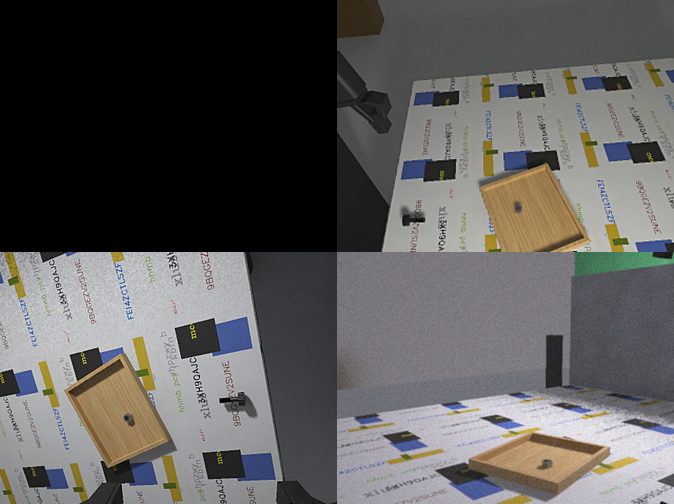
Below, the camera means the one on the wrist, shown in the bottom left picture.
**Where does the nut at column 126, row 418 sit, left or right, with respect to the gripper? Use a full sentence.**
For alignment with the nut at column 126, row 418, the direction of travel is left.

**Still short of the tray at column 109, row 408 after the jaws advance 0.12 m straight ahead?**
Yes

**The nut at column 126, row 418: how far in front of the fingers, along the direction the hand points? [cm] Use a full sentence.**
The nut at column 126, row 418 lies ahead of the gripper tips, along the gripper axis, by 27 cm.

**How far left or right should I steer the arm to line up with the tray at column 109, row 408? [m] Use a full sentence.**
Measured left/right from the fingertips, the tray at column 109, row 408 sits 0.15 m to the left.

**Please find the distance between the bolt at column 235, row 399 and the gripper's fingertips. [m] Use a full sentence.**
The bolt at column 235, row 399 is located 0.22 m from the end effector's fingertips.

